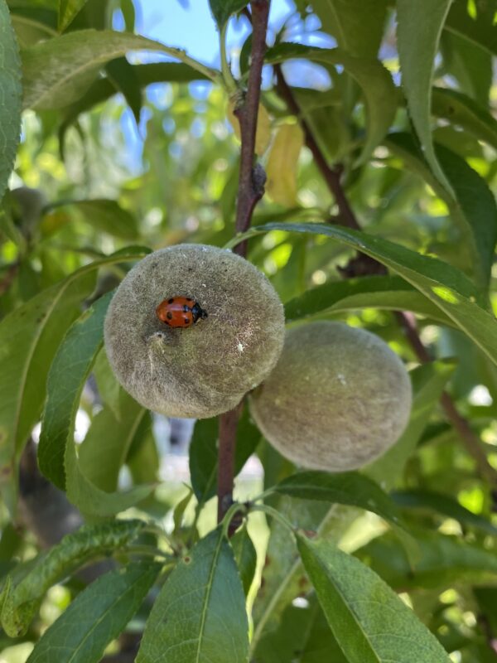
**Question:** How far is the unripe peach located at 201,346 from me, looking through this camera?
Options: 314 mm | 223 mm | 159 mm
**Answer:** 159 mm

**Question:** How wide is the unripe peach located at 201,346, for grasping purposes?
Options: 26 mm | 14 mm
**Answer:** 26 mm

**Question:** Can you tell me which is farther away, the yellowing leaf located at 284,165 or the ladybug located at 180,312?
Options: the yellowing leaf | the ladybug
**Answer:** the yellowing leaf

